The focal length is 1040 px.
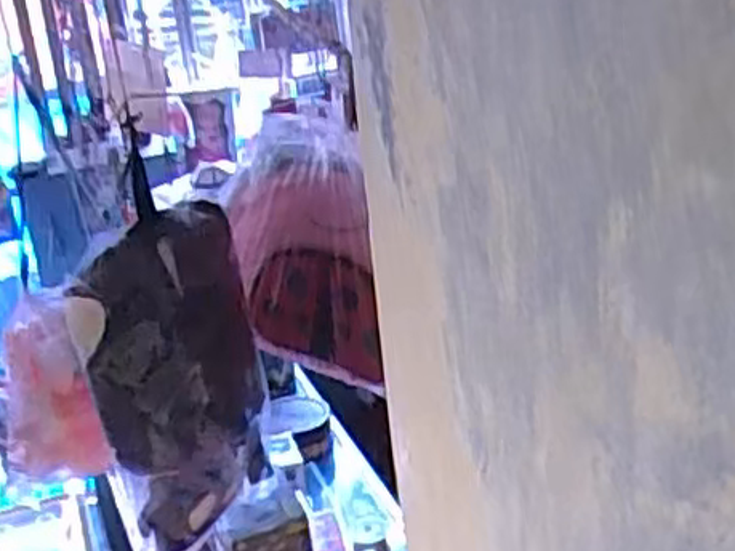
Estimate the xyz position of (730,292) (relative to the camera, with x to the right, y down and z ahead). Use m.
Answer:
(0.078, 0.004, 0.226)

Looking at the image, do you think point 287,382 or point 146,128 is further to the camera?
point 287,382

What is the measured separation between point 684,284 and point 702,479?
48 millimetres

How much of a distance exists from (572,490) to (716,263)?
0.399 feet

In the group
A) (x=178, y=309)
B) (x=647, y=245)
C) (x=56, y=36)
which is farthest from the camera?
(x=56, y=36)

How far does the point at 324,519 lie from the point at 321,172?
794 millimetres

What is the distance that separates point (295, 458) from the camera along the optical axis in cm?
237.6

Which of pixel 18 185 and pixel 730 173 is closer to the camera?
pixel 730 173

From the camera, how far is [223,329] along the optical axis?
141.1cm

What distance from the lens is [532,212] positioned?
30.8 cm

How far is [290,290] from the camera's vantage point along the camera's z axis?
1520mm

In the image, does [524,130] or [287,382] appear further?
[287,382]

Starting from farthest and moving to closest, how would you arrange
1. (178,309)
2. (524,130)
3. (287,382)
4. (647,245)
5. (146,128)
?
(287,382) > (146,128) > (178,309) > (524,130) > (647,245)

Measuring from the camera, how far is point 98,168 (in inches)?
101.49

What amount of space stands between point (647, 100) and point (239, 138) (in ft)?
8.15

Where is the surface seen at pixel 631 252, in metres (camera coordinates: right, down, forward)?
(0.064, -0.006, 0.255)

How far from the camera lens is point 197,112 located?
285.6cm

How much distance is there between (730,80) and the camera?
208 millimetres

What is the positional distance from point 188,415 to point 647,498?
111.8 cm

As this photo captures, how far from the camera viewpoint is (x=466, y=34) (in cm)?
32.9

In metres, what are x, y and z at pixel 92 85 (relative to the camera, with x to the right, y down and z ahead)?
(-0.678, -0.467, 2.554)

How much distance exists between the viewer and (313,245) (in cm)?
147.4

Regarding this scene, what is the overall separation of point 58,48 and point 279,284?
143.1cm
